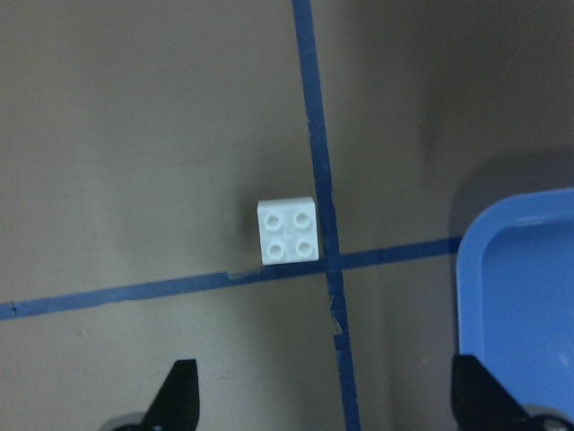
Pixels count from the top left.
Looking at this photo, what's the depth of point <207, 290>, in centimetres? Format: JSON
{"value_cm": 25.6}

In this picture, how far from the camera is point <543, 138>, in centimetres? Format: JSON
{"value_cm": 24.4}

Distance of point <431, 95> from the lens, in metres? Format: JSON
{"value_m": 0.237}

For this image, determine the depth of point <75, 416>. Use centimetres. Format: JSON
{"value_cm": 26.9}

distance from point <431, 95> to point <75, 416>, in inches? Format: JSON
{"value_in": 11.7}

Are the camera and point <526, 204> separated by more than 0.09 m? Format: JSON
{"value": true}

